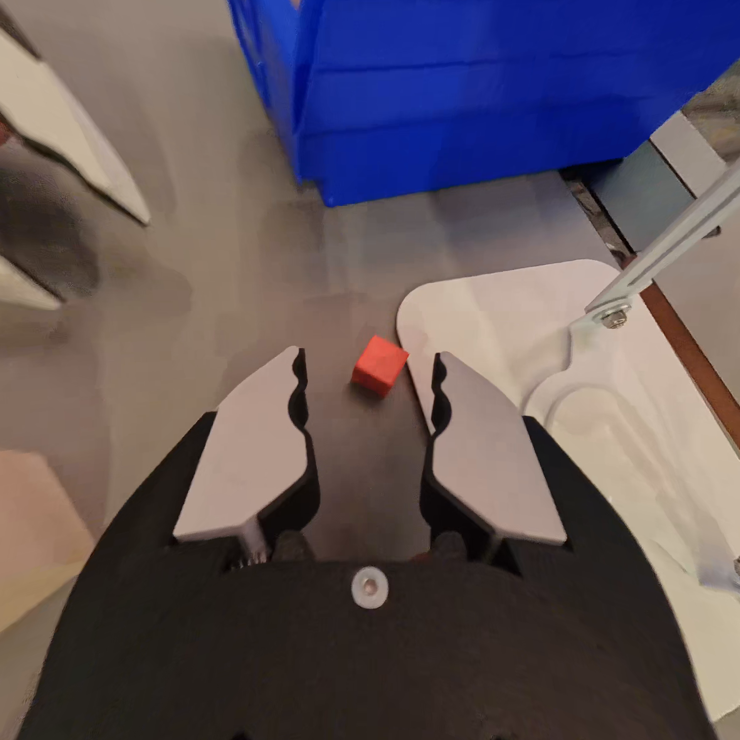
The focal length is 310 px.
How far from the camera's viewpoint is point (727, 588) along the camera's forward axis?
13.6 centimetres

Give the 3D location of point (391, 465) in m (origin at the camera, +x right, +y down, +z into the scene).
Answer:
(0.011, 0.046, 0.151)

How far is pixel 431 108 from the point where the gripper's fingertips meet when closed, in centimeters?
12.7

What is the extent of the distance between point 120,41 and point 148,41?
1.8 cm

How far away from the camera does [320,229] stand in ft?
0.633

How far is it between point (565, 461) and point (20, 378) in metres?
0.218

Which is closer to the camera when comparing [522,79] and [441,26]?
[441,26]

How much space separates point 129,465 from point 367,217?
0.611 ft

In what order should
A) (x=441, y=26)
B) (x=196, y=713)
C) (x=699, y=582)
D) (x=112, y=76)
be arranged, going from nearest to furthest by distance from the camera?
(x=196, y=713), (x=441, y=26), (x=699, y=582), (x=112, y=76)

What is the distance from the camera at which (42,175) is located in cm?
17.8

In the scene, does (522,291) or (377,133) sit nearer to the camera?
(377,133)

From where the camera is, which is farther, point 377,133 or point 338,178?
point 338,178

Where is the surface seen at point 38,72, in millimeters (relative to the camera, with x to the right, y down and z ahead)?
(-120, -108, 112)

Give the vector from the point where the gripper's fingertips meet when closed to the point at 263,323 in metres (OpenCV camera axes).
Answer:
(-0.058, -0.017, 0.022)

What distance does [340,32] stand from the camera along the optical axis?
112 millimetres

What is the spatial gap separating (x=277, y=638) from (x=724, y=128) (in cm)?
302.4

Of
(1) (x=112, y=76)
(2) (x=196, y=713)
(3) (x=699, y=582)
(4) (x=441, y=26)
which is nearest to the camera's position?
(2) (x=196, y=713)

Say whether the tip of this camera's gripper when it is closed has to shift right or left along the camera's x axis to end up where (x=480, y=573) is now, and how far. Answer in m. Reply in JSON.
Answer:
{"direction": "right", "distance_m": 0.018}

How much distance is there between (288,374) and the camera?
108mm

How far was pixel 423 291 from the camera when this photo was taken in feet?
0.602

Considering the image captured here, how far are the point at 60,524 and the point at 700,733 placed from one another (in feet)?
0.570

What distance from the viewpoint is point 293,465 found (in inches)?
2.98

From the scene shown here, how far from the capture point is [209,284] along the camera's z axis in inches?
6.69

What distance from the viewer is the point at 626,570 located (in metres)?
0.056

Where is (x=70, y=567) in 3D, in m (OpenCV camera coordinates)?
(-0.106, 0.070, 0.110)

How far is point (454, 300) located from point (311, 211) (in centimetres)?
10.6

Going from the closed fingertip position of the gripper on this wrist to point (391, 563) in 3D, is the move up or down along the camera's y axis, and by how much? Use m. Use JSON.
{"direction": "down", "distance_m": 0.041}
